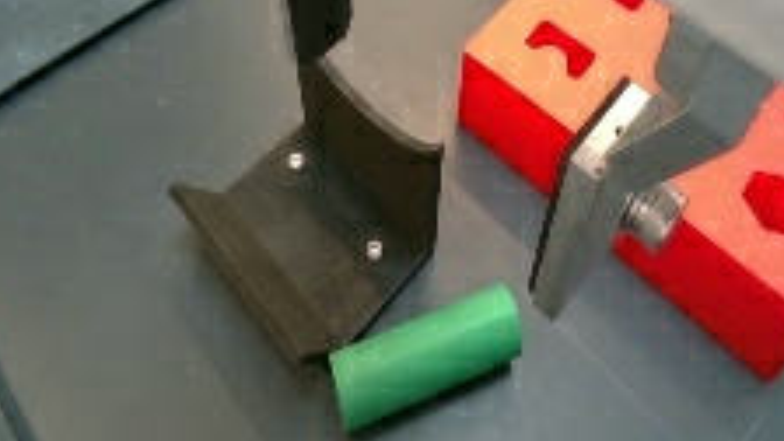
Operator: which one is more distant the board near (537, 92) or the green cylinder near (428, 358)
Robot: the board
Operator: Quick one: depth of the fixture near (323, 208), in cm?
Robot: 35 centimetres
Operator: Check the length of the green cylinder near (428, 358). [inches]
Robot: 4 inches
